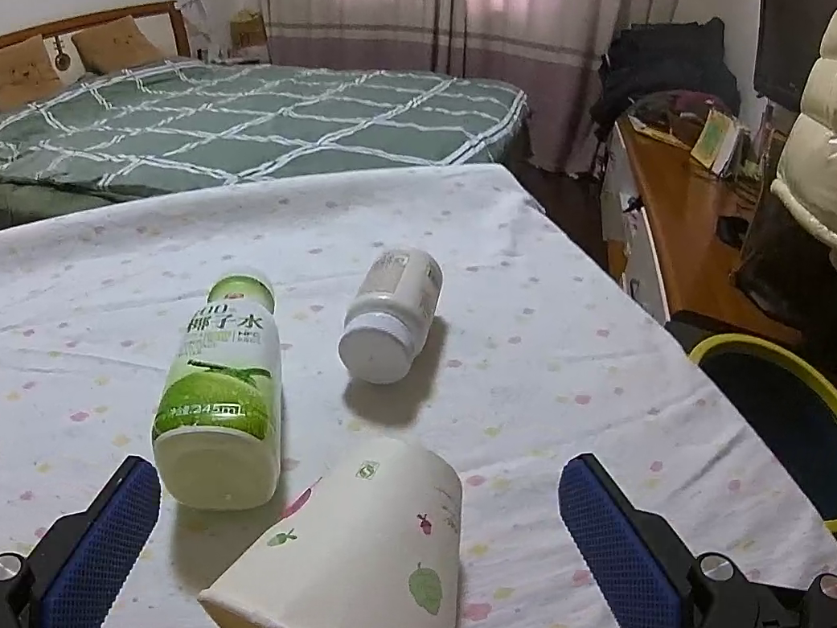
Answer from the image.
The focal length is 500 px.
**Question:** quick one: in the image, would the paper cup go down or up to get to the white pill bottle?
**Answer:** up

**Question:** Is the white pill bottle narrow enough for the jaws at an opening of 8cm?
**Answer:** yes

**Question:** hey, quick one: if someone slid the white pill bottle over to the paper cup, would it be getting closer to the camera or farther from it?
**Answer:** closer

